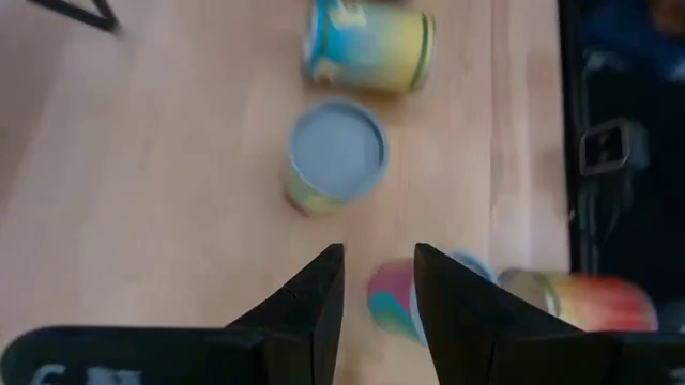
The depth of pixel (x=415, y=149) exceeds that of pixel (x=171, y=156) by 5.7 centimetres.
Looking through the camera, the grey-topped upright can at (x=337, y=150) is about 21.9 centimetres away.
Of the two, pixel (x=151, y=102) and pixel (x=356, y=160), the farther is pixel (x=151, y=102).
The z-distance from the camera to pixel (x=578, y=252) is 34.2 centimetres.
